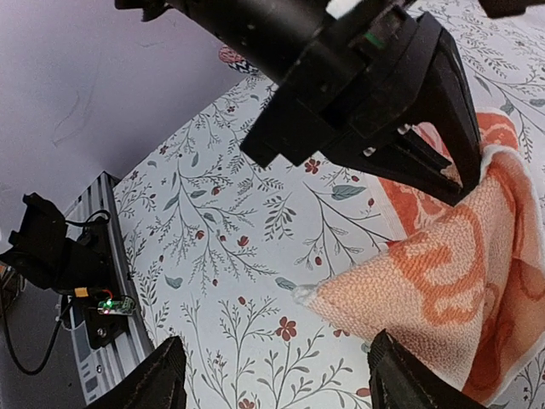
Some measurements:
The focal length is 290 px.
Figure out if the end effector must move up or down in its own image frame to point at the towel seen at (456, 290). -> Up.
gripper to the towel: go left or go right? -> Right.
depth from camera for the towel -> 8.5 cm.
